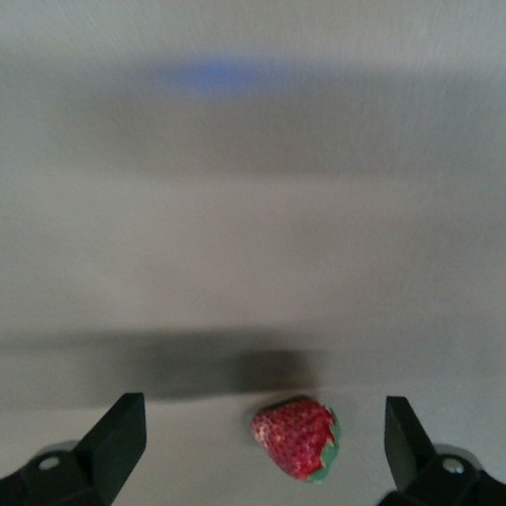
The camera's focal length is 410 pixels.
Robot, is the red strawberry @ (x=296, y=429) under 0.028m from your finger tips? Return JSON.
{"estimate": true}
